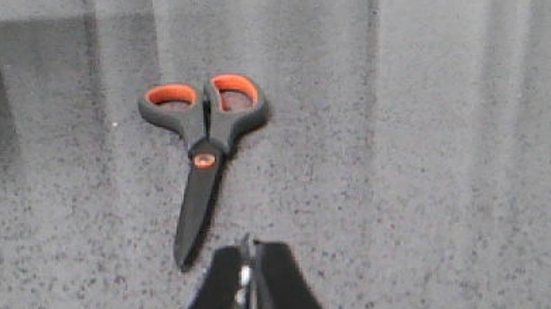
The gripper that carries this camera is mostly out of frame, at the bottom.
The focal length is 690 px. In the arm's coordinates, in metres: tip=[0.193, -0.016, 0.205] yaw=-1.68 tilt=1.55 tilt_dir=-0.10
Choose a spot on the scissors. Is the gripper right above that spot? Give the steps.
Scissors: at (212, 120)
Spot straight below the gripper: below the image
Gap right in the image ≈ -0.026 m
Gap up in the image ≈ 0.271 m
Image right, in the arm's axes = (cos(yaw), sin(yaw)) = (cos(-1.68), sin(-1.68)) = (-0.109, -0.994)
Image up, in the arm's axes = (-sin(yaw), cos(yaw)) = (0.994, -0.109)
Move = gap right × image right + gap up × image up = -0.026 × (-0.109, -0.994) + 0.271 × (0.994, -0.109) = (0.272, -0.004) m
Target = tip + move = (0.193, -0.016) + (0.272, -0.004) = (0.465, -0.020) m
Length of the move = √(0.272² + (-0.004)²) = 0.272 m
Lined up (within 0.02 m)? 0.272 ≥ 0.02, so no
